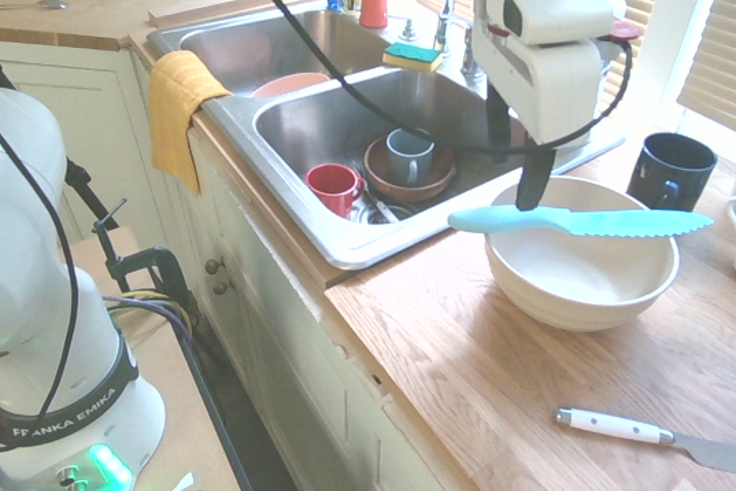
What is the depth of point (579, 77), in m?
0.373
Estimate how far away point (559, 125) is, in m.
0.387
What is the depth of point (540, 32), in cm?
36.3
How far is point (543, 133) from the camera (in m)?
0.390
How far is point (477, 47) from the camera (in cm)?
54.0
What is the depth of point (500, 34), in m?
0.434
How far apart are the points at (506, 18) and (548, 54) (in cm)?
4.4
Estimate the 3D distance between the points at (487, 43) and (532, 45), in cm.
13.1
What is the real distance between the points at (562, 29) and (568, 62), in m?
0.023
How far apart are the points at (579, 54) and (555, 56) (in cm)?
1.6
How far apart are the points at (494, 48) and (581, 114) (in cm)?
12.8
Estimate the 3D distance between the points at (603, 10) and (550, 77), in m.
0.056
